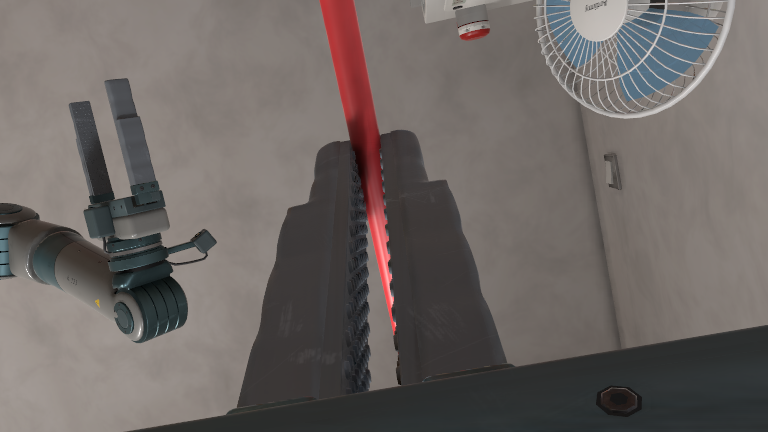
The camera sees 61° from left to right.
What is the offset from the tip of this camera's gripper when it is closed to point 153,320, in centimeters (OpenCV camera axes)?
(-26.9, 13.8, 56.2)

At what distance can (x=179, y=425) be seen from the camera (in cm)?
8.0

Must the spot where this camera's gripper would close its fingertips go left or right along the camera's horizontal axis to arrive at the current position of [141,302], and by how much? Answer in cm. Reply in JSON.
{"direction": "left", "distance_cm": 28.1}

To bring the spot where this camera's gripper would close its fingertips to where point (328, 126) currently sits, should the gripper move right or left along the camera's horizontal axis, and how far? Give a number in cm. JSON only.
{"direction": "left", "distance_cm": 15.7}

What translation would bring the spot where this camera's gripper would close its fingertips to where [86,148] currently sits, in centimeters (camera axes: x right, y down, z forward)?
(-37.5, -7.2, 62.0)

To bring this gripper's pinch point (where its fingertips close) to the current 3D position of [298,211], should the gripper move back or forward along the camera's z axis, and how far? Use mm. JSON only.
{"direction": "back", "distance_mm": 49}

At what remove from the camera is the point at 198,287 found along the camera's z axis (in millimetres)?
1959

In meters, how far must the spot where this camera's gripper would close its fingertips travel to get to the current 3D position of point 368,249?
1.712

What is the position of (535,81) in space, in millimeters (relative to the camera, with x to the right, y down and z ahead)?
(426, -378, 1830)

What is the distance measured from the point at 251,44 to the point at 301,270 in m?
1.838

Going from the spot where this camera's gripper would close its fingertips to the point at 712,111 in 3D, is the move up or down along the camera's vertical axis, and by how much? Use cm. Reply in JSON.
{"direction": "up", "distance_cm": 15.0}

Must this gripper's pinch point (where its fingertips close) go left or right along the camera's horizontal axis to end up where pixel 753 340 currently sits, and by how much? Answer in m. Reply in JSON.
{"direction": "right", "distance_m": 0.046}

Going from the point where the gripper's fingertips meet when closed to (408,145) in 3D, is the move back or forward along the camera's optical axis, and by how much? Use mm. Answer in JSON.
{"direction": "back", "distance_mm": 21}

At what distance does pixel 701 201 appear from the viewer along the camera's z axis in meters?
1.132

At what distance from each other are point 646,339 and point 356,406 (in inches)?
67.58

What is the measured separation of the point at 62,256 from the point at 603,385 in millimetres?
921

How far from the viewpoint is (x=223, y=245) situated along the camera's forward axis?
1.939 metres

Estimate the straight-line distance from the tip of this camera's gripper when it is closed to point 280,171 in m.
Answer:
1.724

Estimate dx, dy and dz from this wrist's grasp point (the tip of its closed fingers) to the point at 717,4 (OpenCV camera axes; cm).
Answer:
(40.4, -24.0, 57.4)

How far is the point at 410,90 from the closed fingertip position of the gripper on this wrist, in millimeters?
1682
